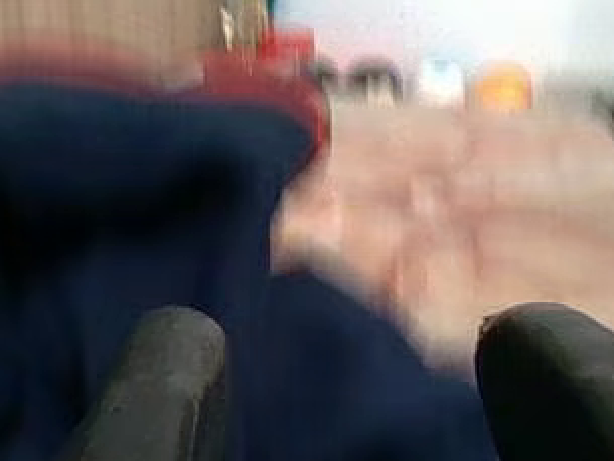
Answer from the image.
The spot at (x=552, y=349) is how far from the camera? About 3.5 inches.
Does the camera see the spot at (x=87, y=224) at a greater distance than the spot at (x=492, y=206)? No.
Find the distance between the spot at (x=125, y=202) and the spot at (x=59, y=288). 1.1 inches
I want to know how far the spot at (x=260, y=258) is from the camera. 7.6 inches.
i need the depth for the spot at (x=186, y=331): 3.5 inches, roughly.
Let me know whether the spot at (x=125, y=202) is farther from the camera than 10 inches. No.
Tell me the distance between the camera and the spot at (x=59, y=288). Around 7.9 inches.
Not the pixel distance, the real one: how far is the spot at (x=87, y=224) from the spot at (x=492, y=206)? roughly 12.6 inches
